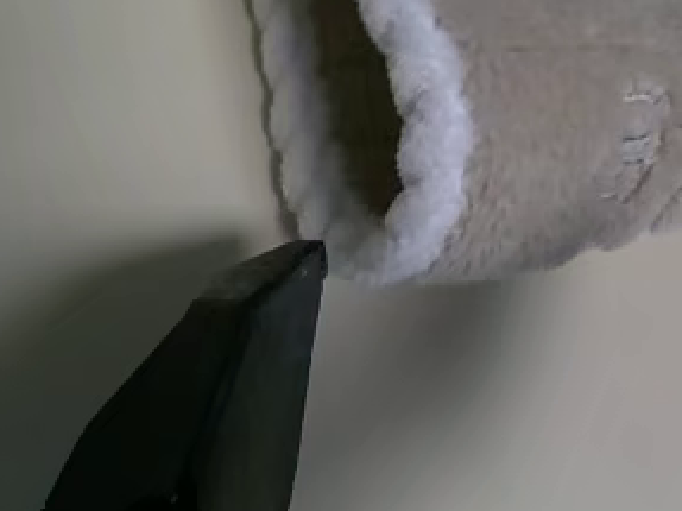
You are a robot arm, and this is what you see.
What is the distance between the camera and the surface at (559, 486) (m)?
0.170 m
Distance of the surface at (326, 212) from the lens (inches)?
5.8 in
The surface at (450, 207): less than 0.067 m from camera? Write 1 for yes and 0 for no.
0
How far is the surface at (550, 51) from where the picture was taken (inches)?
5.5 in
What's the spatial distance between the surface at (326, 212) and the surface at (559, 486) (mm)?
68 mm
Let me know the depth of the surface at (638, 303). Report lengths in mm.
185 mm
